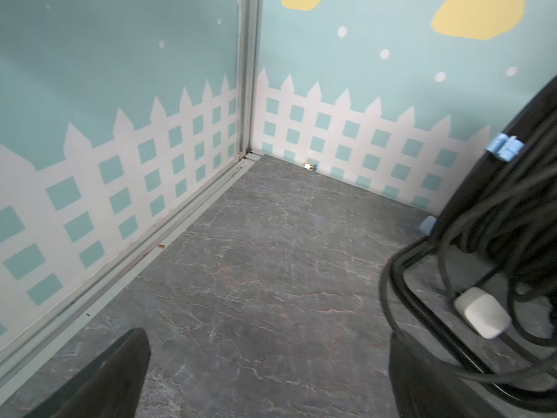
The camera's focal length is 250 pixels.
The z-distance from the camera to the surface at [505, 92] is 400 millimeters.
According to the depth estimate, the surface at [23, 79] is 200 millimeters from the camera.
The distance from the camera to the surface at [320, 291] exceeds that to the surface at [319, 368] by 67 millimeters.
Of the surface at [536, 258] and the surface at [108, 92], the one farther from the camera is the surface at [108, 92].
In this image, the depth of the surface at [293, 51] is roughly 476 millimeters.
